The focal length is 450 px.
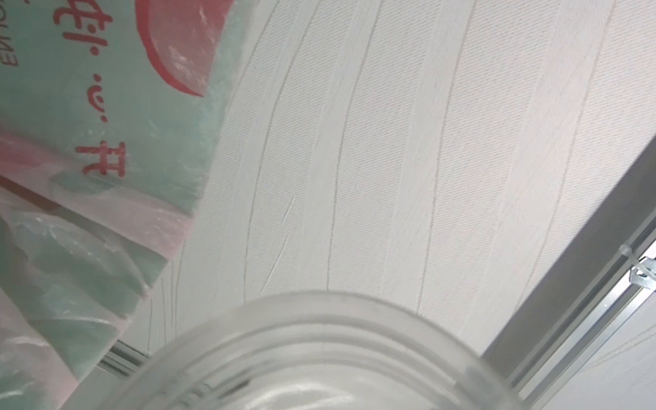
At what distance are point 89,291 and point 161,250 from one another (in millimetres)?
29

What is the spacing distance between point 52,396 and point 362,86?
0.368m

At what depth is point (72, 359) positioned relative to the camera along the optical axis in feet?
0.482

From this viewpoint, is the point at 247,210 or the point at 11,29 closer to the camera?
the point at 11,29

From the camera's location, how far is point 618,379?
1.609 ft

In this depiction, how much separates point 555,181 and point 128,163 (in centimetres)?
38.7

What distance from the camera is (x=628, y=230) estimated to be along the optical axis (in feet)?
1.398

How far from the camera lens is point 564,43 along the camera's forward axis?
0.385m

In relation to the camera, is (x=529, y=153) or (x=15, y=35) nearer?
(x=15, y=35)

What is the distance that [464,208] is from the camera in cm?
46.2

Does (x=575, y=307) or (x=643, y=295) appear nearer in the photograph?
(x=643, y=295)

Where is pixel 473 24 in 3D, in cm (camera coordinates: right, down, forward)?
(12.8, -14.9, 40.0)

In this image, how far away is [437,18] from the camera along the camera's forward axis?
16.00 inches

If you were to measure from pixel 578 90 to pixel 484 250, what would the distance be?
0.545 feet

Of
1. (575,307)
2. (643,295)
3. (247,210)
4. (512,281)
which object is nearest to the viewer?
(643,295)

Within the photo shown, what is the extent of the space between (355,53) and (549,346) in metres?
0.325

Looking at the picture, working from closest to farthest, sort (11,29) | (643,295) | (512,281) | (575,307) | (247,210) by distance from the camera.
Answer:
(11,29), (643,295), (575,307), (512,281), (247,210)

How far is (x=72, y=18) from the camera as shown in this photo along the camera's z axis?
0.145 metres

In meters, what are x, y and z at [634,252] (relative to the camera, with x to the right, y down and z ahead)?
(0.261, 0.038, 0.386)

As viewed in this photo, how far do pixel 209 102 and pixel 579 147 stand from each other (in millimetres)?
368

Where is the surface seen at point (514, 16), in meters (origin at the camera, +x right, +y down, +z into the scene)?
(0.160, -0.151, 0.389)

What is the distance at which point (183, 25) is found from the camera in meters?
0.146

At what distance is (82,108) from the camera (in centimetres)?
16.2
